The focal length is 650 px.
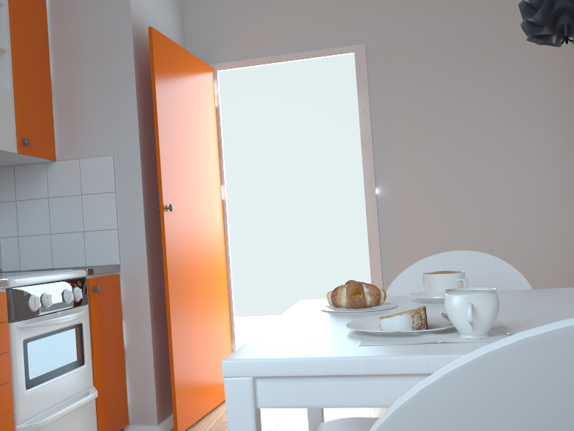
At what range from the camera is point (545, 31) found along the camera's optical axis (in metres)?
1.38

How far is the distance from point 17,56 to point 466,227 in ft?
8.48

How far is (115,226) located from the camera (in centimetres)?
320

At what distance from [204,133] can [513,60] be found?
1809mm

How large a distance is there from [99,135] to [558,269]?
2615 millimetres

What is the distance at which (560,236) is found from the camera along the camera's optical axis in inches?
148

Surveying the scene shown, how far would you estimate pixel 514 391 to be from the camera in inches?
18.9

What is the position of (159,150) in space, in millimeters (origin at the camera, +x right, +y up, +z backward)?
(-629, 319, -3160)

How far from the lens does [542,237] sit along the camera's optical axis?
378 cm

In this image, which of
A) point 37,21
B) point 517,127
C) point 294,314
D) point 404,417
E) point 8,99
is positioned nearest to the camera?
point 404,417

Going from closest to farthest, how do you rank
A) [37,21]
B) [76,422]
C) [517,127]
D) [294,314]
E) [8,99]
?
[294,314] → [76,422] → [8,99] → [37,21] → [517,127]

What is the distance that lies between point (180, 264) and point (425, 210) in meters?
1.50

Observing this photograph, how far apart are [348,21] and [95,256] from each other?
81.0 inches

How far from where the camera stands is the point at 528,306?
51.4 inches

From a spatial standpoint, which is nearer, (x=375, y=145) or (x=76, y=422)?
(x=76, y=422)

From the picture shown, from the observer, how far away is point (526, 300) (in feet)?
4.66

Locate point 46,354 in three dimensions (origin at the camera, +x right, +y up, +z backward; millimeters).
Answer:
(-932, -538, -2441)

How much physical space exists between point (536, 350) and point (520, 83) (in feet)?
11.9

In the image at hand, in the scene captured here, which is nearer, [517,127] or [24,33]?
[24,33]

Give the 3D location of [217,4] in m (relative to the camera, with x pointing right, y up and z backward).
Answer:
(-0.44, 1.33, -4.10)

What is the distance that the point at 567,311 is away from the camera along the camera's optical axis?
3.94ft

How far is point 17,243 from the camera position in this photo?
3.28 metres

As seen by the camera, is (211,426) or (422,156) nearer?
(211,426)
